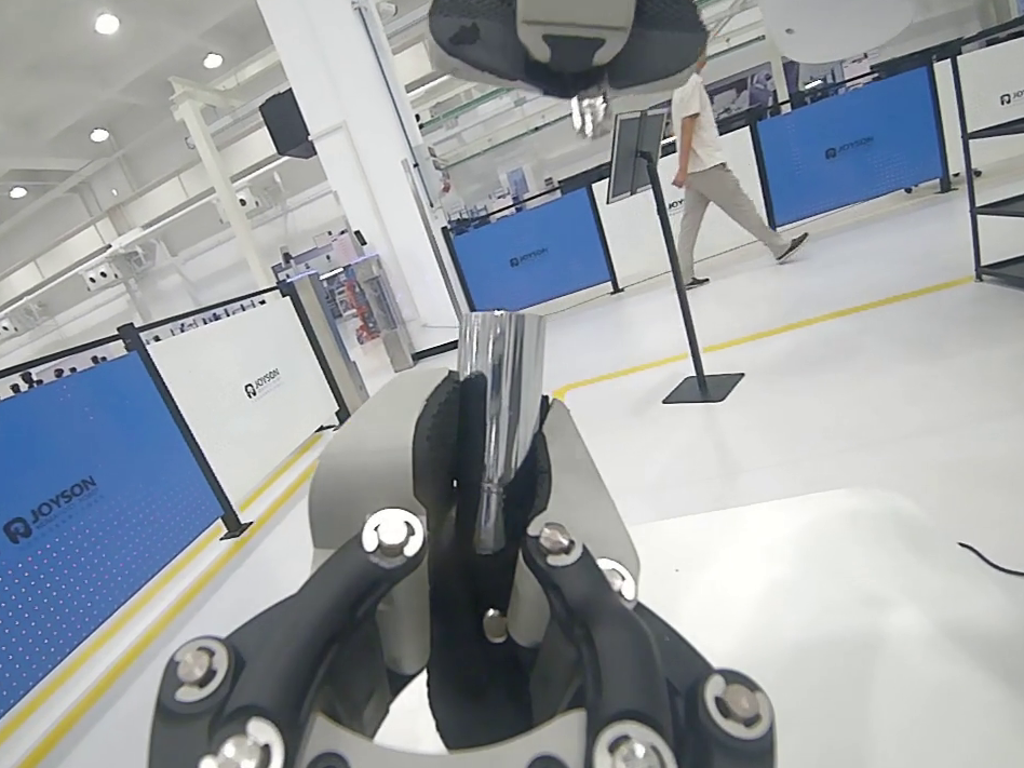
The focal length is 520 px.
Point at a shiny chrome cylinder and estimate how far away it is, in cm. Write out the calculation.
Pixel: (498, 346)
Edges: (492, 553), (503, 311)
Size in the image = √((503 - 492)² + (553 - 311)²) = 242 px
Actual size ≈ 4.9 cm
Distance = focal length · actual size / size in the image = 520 · 4.9 / 242 = 10.5 cm
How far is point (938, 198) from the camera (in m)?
3.731
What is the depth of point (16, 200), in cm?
552.2
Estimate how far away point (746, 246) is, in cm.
460.3
